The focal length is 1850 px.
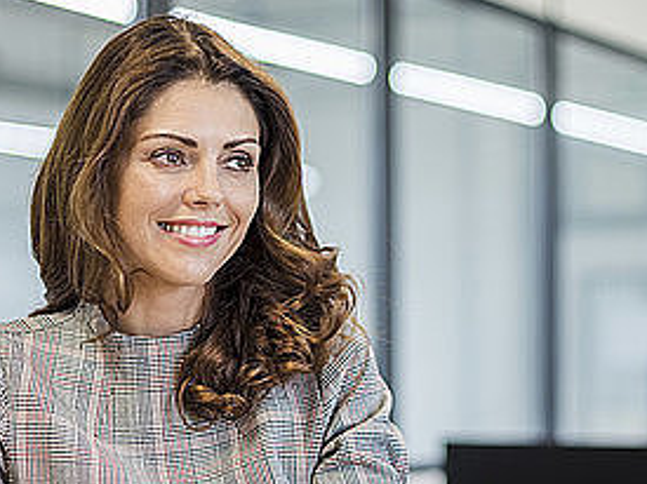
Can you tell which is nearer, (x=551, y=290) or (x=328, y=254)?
(x=328, y=254)

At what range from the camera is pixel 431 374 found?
509cm

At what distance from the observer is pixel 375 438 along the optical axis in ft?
6.32

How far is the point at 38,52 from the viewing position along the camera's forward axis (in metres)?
3.75

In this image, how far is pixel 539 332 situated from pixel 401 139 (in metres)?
1.02

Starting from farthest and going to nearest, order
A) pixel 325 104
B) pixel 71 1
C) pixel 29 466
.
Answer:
pixel 325 104, pixel 71 1, pixel 29 466

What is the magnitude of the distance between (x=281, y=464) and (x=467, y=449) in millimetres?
1999

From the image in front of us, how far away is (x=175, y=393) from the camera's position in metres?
1.93

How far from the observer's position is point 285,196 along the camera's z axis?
2.05 meters

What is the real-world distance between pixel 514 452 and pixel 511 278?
5.77 feet

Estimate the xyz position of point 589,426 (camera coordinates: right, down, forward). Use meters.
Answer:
(0.87, 0.60, 6.00)

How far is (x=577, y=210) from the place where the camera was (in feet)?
19.5

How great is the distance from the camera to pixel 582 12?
5.92 metres

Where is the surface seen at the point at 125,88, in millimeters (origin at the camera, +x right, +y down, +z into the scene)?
(-206, -160, 1929)

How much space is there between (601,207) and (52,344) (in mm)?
4310

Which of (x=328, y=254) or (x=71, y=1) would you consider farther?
(x=71, y=1)

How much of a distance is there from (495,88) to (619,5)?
3.06ft

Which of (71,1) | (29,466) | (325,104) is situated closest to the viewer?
(29,466)

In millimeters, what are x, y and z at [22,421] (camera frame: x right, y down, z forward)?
(-307, 183, 1888)

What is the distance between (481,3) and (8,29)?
6.49 ft

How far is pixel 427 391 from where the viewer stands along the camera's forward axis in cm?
505

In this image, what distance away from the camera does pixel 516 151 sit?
5559 millimetres

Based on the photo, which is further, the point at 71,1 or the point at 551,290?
the point at 551,290
